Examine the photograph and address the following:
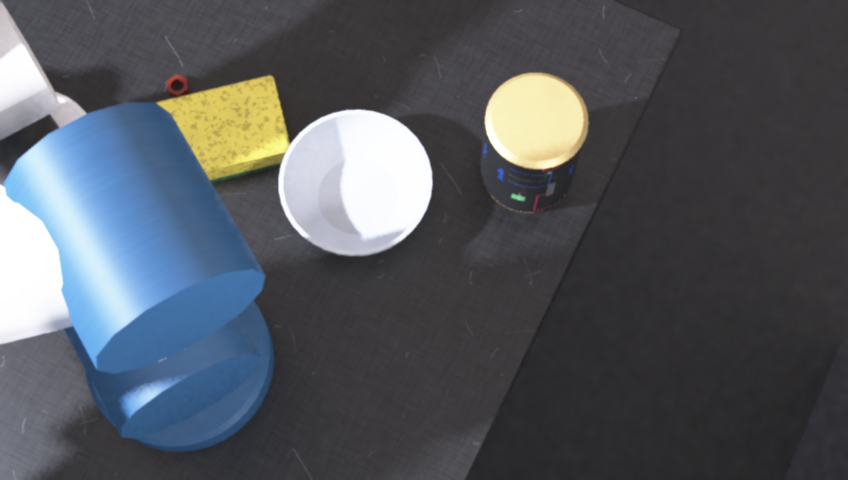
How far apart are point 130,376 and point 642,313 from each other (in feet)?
3.028

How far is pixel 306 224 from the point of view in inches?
41.12

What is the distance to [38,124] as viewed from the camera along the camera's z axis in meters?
0.971

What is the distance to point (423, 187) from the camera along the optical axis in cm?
104.5

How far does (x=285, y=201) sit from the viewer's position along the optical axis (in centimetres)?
102.8

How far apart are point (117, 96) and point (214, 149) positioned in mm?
108

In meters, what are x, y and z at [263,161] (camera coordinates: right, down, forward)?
(-0.125, -0.061, 1.059)

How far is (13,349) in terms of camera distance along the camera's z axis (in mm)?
1037

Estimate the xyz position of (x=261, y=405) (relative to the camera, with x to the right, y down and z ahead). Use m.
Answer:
(-0.123, 0.125, 1.023)

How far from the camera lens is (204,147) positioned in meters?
1.050

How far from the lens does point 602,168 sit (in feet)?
3.532

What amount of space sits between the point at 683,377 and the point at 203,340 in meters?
0.903

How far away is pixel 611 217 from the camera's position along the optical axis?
66.85 inches

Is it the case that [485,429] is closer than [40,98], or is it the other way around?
[40,98]

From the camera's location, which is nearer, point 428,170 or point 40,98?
point 40,98

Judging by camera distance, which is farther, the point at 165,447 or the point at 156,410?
the point at 165,447

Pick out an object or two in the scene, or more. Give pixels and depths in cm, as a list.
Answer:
- sponge (233, 127): 105.5 cm
- nut (175, 81): 109.5 cm

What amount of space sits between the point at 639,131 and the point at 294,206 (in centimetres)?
79.0
